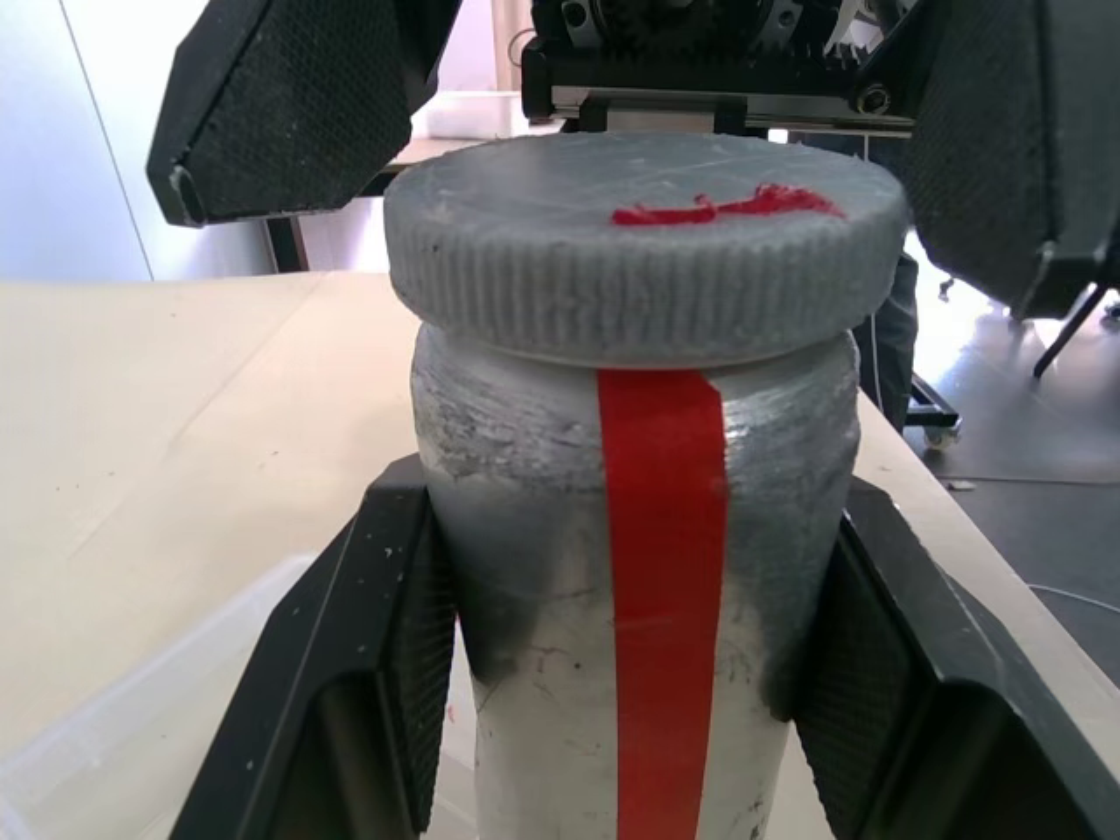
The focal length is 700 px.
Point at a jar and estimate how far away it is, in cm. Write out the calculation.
Position in the image: (639, 578)
Edge pixels: (429, 486), (846, 486)
Size in pixels = 846 - 429 = 417 px
Real size: about 4.0 cm
Depth = focal length * real size / size in pixels = 700 * 4.0 / 417 = 6.7 cm
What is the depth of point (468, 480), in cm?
6.4
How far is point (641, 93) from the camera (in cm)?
12.1
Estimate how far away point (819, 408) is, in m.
0.060
